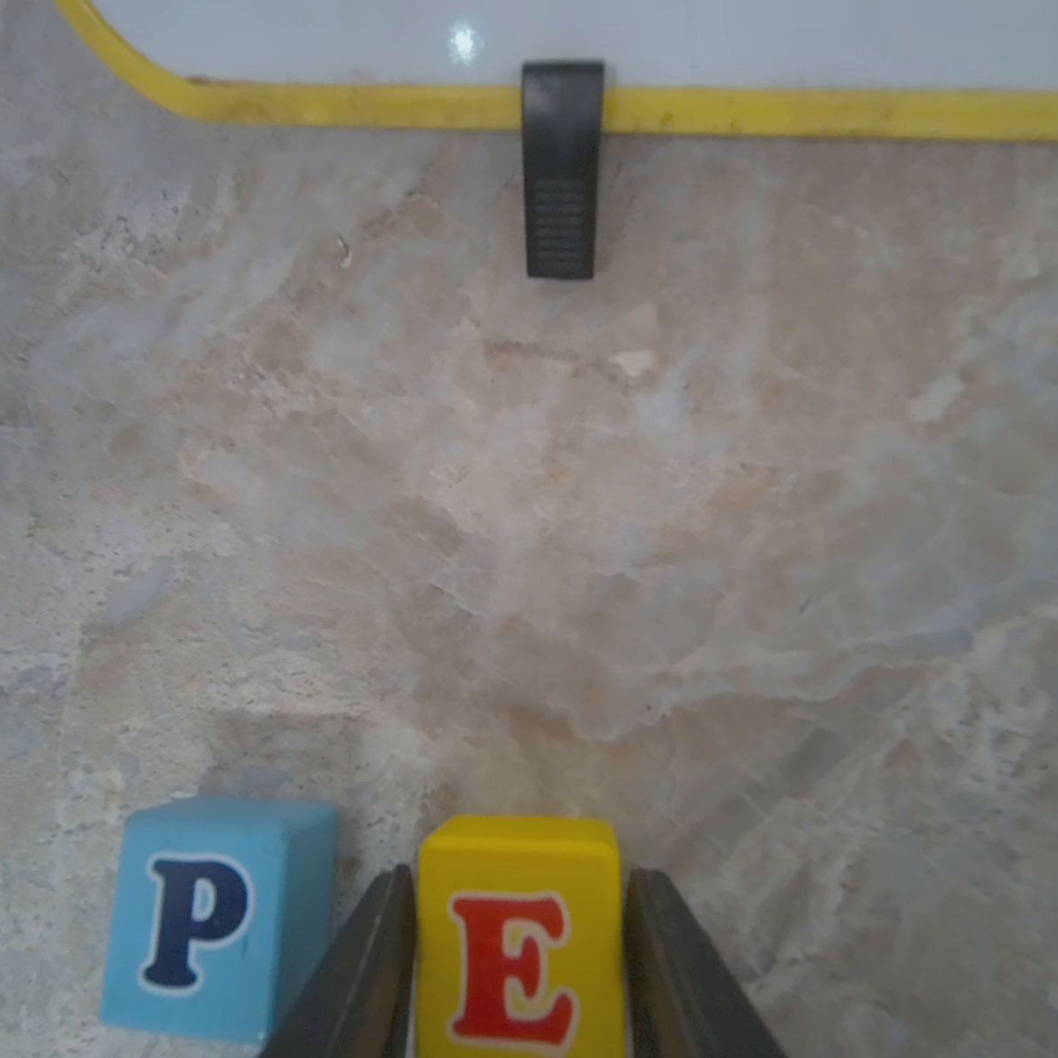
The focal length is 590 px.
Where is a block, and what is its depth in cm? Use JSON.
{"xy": [518, 916], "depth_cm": 8.1}
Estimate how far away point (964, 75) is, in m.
0.09
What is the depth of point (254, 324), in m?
0.13
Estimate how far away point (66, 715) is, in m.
0.12
